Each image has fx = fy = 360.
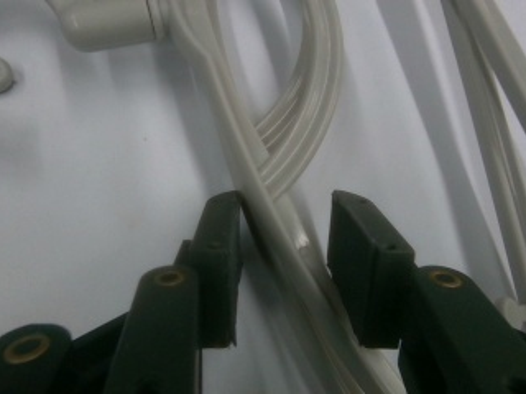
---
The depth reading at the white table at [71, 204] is eleven centimetres.
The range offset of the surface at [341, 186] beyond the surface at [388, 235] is five centimetres.
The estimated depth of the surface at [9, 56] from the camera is eleven centimetres.
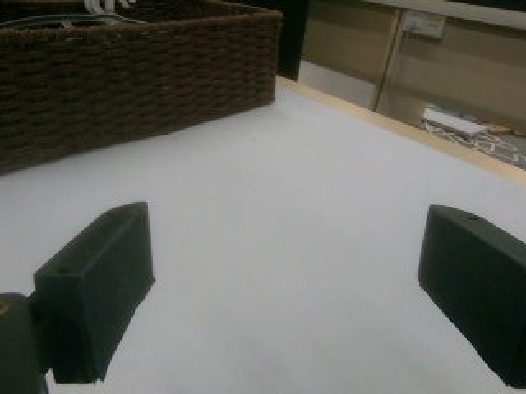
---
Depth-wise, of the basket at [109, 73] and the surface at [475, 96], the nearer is the basket at [109, 73].
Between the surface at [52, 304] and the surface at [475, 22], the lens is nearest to the surface at [52, 304].
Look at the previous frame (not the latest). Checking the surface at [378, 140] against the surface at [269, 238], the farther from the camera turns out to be the surface at [378, 140].
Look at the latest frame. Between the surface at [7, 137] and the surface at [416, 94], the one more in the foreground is the surface at [7, 137].
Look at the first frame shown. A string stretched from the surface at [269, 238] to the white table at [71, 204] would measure six centimetres.
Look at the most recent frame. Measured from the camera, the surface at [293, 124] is forty-eight centimetres away.
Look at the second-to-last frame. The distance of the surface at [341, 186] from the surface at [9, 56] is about twelve centimetres.
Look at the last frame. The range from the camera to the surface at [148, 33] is thirty-six centimetres.
